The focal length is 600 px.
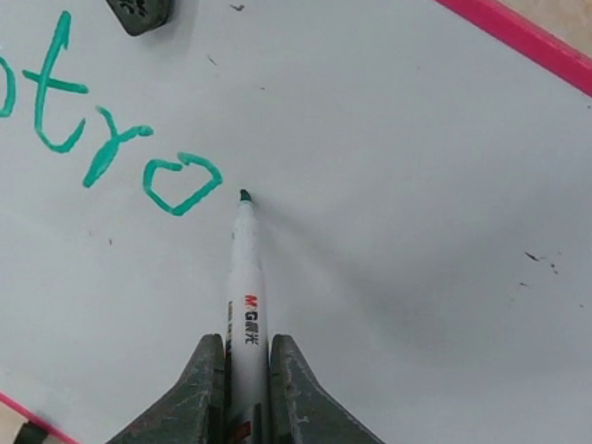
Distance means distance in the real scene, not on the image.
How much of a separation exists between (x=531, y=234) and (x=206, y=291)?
11.0cm

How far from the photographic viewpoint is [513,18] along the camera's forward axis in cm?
13.9

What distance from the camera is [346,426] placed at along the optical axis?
0.085m

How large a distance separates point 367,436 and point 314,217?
0.104 metres

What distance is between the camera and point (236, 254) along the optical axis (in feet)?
0.518

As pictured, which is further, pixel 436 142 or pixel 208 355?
pixel 436 142

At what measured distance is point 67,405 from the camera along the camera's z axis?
0.937 ft

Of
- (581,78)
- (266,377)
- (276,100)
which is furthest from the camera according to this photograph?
(276,100)

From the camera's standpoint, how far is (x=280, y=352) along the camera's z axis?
4.73 inches

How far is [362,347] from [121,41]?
0.396ft

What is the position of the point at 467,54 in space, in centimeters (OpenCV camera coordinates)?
(4.0, -3.9, 14.5)

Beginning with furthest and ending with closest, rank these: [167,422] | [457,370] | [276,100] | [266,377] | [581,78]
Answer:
[457,370]
[276,100]
[581,78]
[266,377]
[167,422]

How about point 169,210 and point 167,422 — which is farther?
point 169,210

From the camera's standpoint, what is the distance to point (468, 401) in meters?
0.194

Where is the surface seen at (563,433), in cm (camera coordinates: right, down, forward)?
(8.4, 6.6, 18.7)

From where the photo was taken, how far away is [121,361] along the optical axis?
251 millimetres

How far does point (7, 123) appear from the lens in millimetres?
205

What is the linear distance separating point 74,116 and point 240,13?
0.070m

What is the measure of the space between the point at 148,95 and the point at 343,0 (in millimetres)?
66

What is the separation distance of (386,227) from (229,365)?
0.249ft

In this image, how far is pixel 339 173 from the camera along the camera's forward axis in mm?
171

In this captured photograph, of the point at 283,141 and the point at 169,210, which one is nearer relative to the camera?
the point at 283,141

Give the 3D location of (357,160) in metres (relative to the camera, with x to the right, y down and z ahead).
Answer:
(0.016, -0.016, 0.167)
